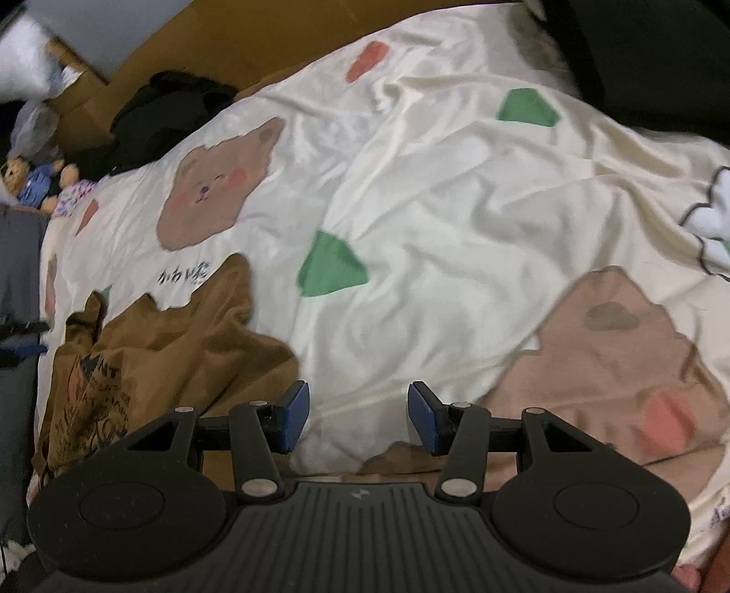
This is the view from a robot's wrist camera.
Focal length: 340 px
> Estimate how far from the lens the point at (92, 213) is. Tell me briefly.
Approximately 0.495 metres.
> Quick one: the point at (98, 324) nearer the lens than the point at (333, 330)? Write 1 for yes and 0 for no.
0
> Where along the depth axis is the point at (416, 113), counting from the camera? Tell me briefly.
It's 0.266 metres away.
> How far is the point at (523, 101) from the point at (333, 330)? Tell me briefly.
Roughly 0.242 metres.
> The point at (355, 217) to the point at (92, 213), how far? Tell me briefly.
Around 0.600 metres.
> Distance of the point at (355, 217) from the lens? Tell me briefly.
I'd estimate 0.249 metres.
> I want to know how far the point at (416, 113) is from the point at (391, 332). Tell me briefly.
Approximately 0.202 metres.
